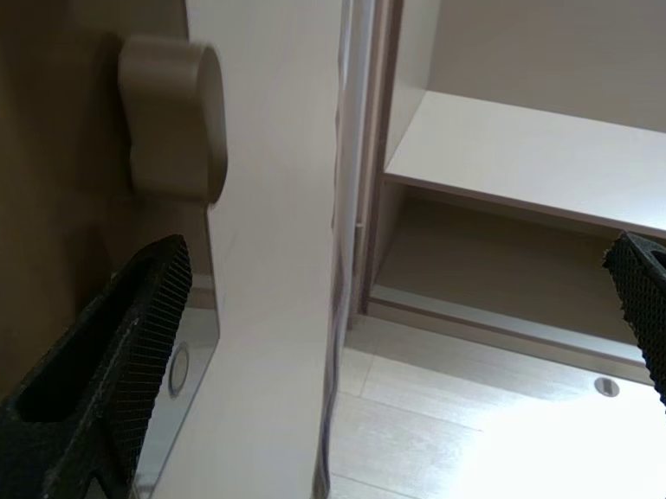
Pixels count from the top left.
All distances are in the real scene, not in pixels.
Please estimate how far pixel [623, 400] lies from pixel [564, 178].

around 1.8 feet

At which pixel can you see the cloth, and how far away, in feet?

can't see any cloth

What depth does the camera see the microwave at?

not in the image

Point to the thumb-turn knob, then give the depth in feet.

[172, 116], 0.4 feet

